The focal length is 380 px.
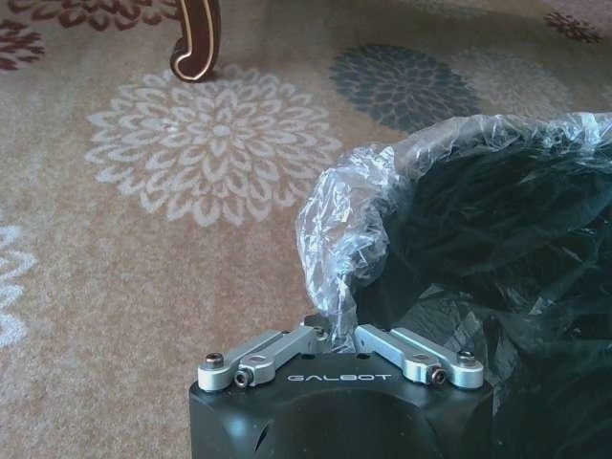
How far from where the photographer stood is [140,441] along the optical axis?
15.94 inches

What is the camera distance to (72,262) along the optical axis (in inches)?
20.02

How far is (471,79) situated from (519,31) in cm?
44.5

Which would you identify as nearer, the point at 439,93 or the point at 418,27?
the point at 439,93

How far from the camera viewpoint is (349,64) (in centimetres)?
92.5

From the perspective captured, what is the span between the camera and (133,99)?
2.361ft

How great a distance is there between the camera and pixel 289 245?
0.585 m

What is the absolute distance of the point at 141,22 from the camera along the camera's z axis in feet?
2.880

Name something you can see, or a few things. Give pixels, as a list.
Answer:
- trash bin (459, 249)

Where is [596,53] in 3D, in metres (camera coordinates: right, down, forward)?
(0.945, -0.597, 1.225)

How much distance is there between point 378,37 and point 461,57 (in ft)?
0.793

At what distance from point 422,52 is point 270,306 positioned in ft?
2.851

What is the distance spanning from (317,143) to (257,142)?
0.385 ft

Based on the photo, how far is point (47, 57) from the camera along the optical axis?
74.6cm

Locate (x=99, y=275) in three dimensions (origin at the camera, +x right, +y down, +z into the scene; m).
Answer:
(-0.280, 0.055, 0.504)

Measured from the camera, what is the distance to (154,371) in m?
0.448

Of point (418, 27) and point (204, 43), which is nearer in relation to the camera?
point (204, 43)
